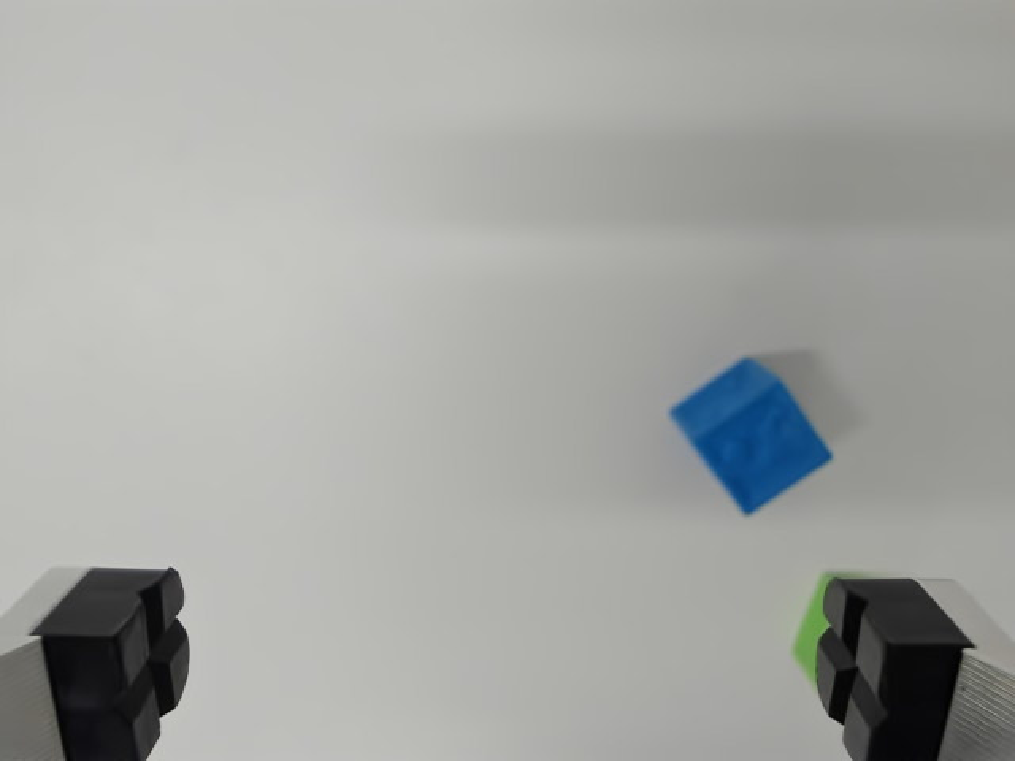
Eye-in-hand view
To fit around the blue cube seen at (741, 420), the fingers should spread 5.3 cm.
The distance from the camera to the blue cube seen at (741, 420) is 41.2 cm.
